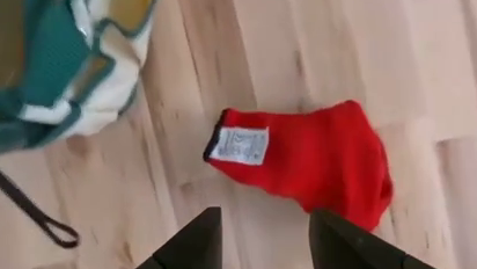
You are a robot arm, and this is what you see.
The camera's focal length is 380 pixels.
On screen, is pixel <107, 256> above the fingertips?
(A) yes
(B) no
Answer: (B)
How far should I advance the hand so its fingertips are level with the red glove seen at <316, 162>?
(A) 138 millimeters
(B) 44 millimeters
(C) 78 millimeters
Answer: (A)
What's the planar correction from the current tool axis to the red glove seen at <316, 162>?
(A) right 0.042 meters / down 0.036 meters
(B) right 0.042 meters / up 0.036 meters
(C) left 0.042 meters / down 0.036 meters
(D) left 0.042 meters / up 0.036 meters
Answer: (A)
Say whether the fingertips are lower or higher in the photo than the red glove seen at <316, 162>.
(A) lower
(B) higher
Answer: (A)
